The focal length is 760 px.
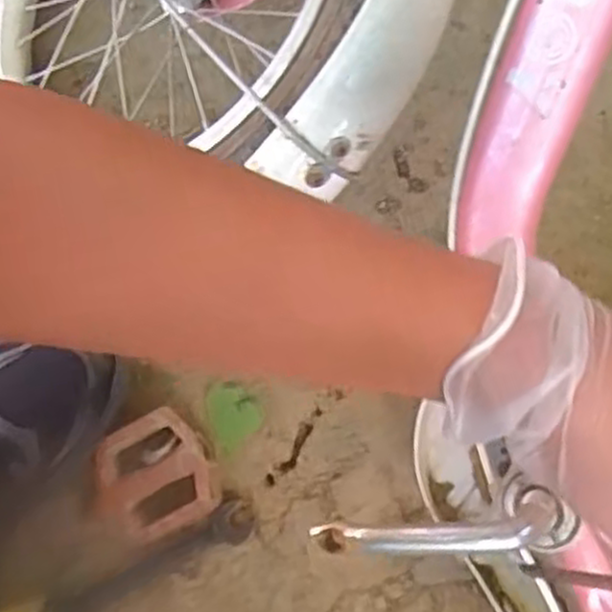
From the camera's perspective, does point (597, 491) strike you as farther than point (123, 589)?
No

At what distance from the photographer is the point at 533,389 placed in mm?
209

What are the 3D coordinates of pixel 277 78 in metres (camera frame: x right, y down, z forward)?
(-0.016, -0.130, 0.424)

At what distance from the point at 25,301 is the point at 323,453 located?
0.337 meters

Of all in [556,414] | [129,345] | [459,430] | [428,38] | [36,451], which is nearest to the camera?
[556,414]

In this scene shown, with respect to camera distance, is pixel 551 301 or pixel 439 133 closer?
pixel 551 301

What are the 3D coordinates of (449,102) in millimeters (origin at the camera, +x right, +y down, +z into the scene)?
(114, -161, 581)

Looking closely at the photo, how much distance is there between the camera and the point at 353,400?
0.552 metres

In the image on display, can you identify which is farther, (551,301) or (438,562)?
(438,562)

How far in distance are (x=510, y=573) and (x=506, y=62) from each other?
1.061 feet

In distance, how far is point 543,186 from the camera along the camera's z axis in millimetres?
405

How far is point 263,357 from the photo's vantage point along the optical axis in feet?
0.801

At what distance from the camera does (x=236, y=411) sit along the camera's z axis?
561 millimetres

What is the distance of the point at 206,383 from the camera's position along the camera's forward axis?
1.857 ft

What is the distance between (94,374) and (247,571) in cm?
16.9

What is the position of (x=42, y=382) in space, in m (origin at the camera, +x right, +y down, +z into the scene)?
(-0.168, 0.047, 0.521)

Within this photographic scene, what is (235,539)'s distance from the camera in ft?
1.799

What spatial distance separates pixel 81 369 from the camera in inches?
20.39

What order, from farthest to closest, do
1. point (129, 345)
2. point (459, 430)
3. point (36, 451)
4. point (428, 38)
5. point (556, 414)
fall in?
point (36, 451) > point (428, 38) > point (129, 345) > point (459, 430) > point (556, 414)

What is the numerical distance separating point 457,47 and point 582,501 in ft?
1.498

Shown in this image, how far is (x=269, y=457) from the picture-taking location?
0.560 meters

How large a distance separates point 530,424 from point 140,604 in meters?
0.418

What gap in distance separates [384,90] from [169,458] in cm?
29.2
